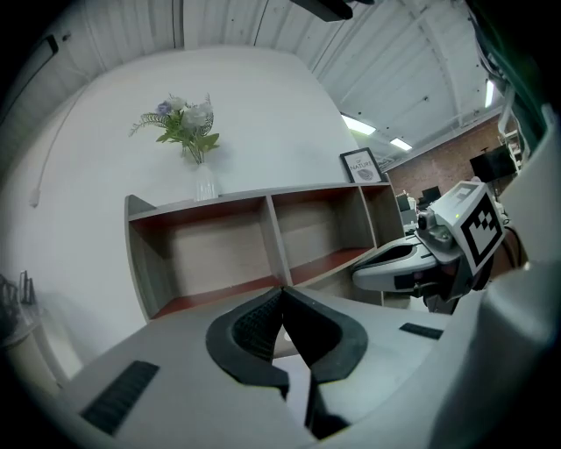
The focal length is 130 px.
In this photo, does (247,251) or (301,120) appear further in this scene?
(301,120)

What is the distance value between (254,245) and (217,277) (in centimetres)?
13.6

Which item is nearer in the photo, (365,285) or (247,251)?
(365,285)

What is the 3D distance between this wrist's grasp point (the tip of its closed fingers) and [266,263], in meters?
0.272

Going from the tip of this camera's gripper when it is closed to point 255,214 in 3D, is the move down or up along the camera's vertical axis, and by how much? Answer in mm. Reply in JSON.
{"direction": "up", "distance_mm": 80}

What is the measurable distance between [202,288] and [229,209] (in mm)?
230

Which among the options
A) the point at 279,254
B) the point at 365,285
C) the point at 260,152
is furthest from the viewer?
the point at 260,152

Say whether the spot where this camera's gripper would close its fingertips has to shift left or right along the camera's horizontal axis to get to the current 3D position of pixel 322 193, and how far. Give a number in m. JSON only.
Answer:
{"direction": "right", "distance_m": 0.112}

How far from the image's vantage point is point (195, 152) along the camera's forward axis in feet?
0.898

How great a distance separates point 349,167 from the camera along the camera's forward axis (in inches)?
20.58

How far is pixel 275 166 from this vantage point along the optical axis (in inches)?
16.77

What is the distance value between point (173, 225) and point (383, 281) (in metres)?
0.445

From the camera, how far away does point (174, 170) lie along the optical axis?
1.042 feet

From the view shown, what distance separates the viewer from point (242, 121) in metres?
0.410

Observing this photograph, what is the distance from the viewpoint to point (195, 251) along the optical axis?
1.042 feet

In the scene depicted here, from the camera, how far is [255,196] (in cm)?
26.1

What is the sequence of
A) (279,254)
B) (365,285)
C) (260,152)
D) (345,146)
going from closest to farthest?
(365,285) → (279,254) → (260,152) → (345,146)

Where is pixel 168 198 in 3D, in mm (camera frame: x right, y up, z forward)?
(-314, 70, 305)

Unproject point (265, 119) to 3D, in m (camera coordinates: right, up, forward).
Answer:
(-0.059, 0.412, 0.444)

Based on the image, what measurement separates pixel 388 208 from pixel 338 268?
422mm

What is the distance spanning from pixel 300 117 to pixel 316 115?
12.0 centimetres

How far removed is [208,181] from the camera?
29.5 centimetres

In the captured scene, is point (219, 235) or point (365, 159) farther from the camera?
point (365, 159)

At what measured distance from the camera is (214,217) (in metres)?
0.331

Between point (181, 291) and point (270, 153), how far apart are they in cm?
50.6

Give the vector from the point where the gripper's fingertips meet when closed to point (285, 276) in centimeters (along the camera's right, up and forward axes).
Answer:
(0.3, -5.6, 14.9)

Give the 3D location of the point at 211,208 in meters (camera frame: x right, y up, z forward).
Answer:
(-0.143, 0.032, 0.259)
